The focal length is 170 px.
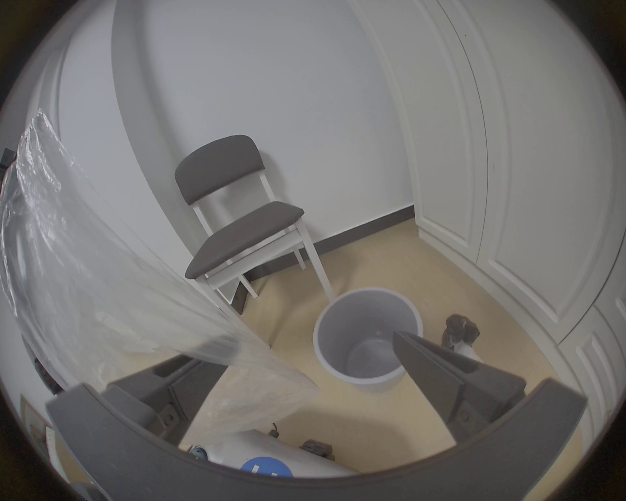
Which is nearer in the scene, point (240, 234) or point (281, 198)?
point (240, 234)

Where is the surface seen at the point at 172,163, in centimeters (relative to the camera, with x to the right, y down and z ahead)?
(-72.5, -44.9, 65.3)

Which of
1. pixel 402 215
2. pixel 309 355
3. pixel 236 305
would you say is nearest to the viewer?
pixel 309 355

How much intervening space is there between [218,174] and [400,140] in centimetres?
95.9

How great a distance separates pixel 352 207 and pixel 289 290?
589mm

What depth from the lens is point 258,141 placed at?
713 mm

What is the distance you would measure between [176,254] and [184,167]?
15.30 inches

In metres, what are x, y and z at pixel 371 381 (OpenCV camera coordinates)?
(0.098, 0.219, 0.230)

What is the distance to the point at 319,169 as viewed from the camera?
32.26 inches

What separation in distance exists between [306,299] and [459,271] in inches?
27.44

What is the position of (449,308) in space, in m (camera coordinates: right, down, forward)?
(0.479, 0.201, 0.472)

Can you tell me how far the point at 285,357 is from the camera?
56.3 cm

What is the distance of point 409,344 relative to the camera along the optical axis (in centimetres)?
6.8

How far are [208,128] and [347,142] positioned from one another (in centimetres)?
71.0

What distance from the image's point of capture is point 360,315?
0.44 meters

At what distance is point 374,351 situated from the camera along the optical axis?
465 mm

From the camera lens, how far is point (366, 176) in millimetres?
863

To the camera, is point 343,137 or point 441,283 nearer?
point 441,283

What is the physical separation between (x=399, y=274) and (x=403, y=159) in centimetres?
66.0

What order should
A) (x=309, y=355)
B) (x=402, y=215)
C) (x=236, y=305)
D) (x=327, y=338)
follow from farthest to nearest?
(x=402, y=215) > (x=236, y=305) > (x=309, y=355) > (x=327, y=338)

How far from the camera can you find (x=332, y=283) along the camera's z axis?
80.8 cm

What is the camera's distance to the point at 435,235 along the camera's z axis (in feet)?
2.20
